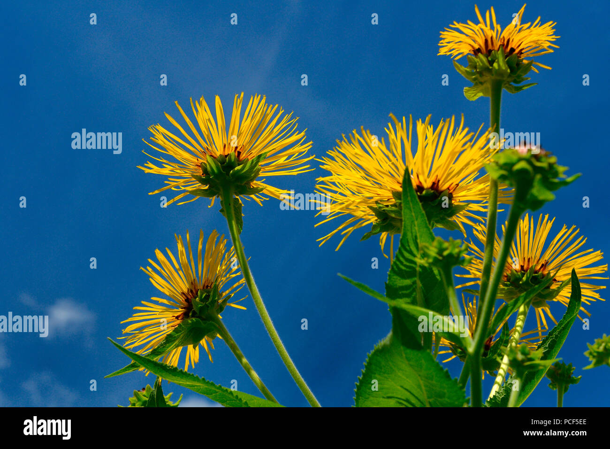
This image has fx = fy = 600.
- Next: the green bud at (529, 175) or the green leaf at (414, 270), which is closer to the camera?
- I'd say the green bud.
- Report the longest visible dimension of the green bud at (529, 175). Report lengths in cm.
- About 3.1cm, I think.
